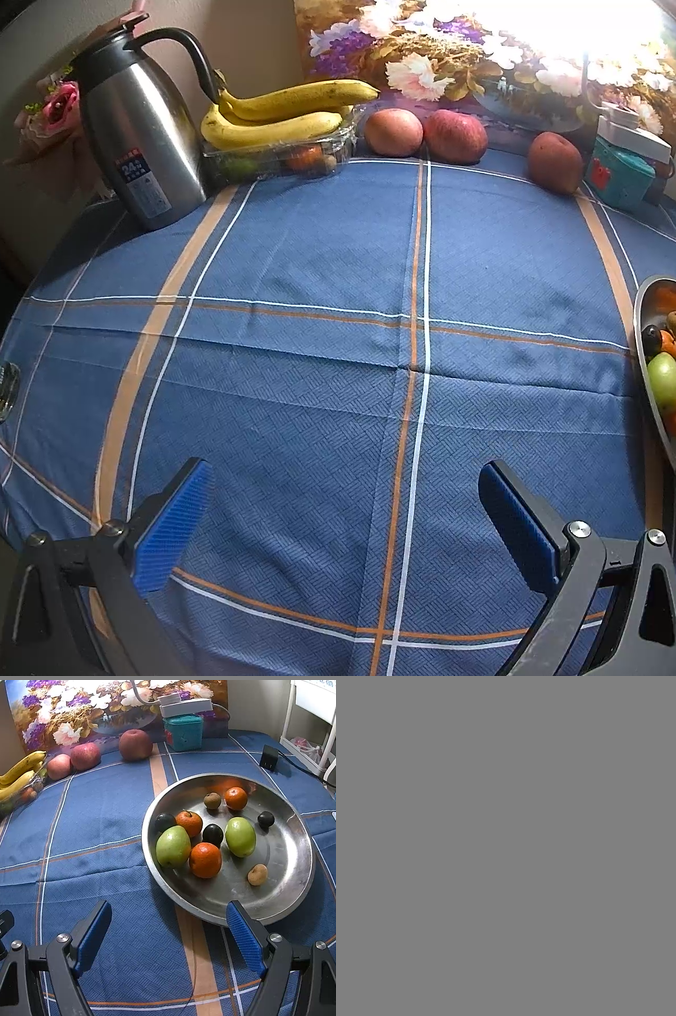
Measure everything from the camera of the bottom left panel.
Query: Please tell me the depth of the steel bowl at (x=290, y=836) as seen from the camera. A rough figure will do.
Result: ~22 cm
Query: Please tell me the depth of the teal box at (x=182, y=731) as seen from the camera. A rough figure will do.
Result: ~33 cm
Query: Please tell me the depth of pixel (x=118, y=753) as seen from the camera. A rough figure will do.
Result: ~40 cm
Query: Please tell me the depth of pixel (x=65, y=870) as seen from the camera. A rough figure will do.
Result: ~23 cm
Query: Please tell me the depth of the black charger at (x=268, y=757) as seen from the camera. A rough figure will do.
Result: ~30 cm
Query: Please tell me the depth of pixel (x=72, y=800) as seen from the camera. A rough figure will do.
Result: ~31 cm
